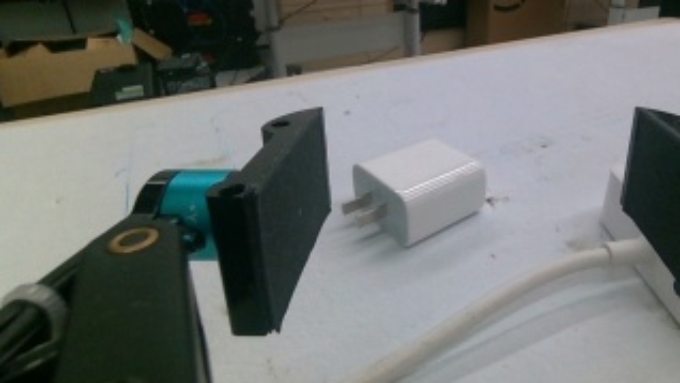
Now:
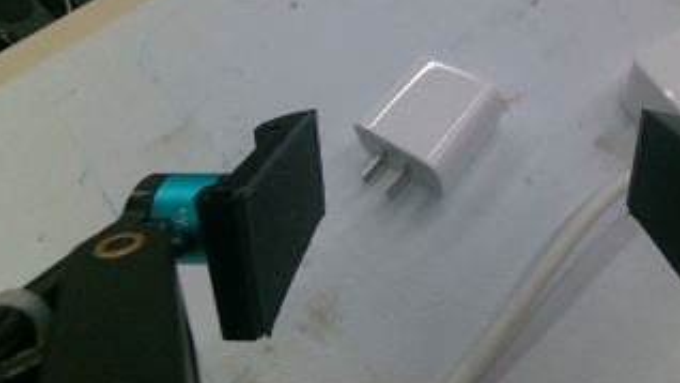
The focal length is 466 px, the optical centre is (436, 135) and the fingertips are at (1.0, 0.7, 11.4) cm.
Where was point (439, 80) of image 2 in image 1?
[435, 149]
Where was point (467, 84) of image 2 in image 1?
[458, 156]
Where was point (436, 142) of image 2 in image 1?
[416, 183]
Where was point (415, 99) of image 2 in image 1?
[410, 155]
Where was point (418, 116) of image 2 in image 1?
[407, 165]
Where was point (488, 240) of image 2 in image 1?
[436, 290]
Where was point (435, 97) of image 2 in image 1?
[427, 157]
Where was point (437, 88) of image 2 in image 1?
[431, 153]
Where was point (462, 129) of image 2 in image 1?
[442, 183]
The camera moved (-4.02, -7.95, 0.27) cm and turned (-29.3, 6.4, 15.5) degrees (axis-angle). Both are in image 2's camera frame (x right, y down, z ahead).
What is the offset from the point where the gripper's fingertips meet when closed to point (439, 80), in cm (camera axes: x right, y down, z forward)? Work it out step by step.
Same point in image 1: (435, 149)
Lens distortion: small
With the camera's turn undone = (435, 149) rotated by (29.3, -6.4, -15.5) degrees = (347, -99)
Parallax in y = -99 - 80 = -179 px
Pixels from centre = -99 - 135 = -234 px
Depth = (focal length * move down - pixels from centre * move ahead) / parallax = (466 * (-7.95) - (-234) * 0.27) / (-179) = (-3704.7 - (-63.18)) / (-179) = -3641.52 / (-179) = 20.3 cm
Right of the camera = (x - centre x) * depth / focal length = (439 - 436) * 20.3 / 466 = 0.1 cm
Down from the camera = (y - centre y) * depth / focal length = (80 - 135) * 20.3 / 466 = -2.4 cm
Offset = (right, down, depth) - fingertips = (0.1, -2.4, 20.3) - (1.0, 0.7, 11.4) = (-0.9, -3.1, 8.9) cm
Between the fingers? no
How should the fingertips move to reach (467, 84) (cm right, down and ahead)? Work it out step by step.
Same point in image 1: (458, 156)
Lens distortion: small
With the camera's turn undone = (458, 156) rotated by (29.3, -6.4, -15.5) degrees = (375, -97)
Parallax in y = -97 - 84 = -181 px
Pixels from centre = -97 - 135 = -232 px
Depth = (focal length * move down - pixels from centre * move ahead) / parallax = (466 * (-7.95) - (-232) * 0.27) / (-181) = (-3704.7 - (-62.64)) / (-181) = -3642.06 / (-181) = 20.1 cm
Right of the camera = (x - centre x) * depth / focal length = (467 - 436) * 20.1 / 466 = 1.3 cm
Down from the camera = (y - centre y) * depth / focal length = (84 - 135) * 20.1 / 466 = -2.2 cm
Offset = (right, down, depth) - fingertips = (1.3, -2.2, 20.1) - (1.0, 0.7, 11.4) = (0.3, -2.9, 8.7) cm
Between the fingers? no
